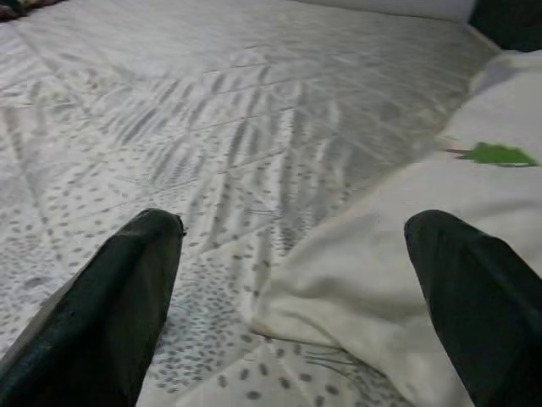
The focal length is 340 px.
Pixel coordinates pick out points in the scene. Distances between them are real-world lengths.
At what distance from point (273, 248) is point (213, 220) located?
0.068 meters

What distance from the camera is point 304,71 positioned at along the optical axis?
0.686 meters

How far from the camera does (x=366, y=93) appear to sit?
0.636 metres

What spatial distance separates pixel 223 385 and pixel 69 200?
0.799 ft

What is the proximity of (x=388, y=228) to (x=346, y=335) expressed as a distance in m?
0.083

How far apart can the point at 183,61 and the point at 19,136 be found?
0.335 m

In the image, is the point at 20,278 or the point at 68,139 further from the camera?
the point at 68,139

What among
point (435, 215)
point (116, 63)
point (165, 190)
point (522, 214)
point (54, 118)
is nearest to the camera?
point (435, 215)

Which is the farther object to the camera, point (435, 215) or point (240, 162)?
point (240, 162)

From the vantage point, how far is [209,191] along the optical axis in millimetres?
379

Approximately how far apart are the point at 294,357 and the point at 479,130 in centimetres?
23.6

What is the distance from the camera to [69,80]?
56.2 centimetres

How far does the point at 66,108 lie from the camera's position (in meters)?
0.489

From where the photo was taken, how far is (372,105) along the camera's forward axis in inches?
23.49

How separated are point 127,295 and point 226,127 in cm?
44.0

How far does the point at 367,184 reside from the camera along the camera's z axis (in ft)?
1.378

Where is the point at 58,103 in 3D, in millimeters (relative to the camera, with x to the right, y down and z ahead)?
(-308, -139, 497)

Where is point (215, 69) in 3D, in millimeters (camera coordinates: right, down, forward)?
(-105, -247, 651)

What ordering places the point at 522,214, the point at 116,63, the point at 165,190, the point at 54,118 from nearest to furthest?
the point at 522,214
the point at 165,190
the point at 54,118
the point at 116,63

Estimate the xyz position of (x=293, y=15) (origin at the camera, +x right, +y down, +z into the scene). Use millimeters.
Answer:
(68, -548, 1022)

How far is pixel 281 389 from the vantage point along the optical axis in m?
0.231

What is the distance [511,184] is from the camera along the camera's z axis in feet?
0.715
